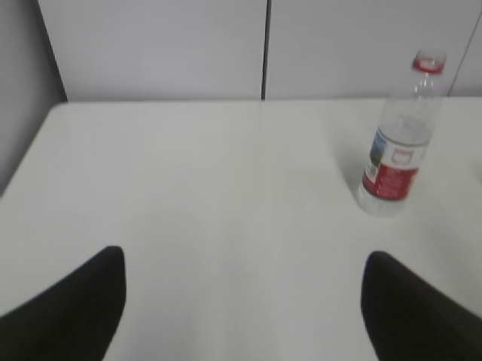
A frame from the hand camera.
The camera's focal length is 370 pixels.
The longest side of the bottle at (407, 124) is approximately 21.3 centimeters.
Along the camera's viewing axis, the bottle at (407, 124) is 42.8 centimeters out.
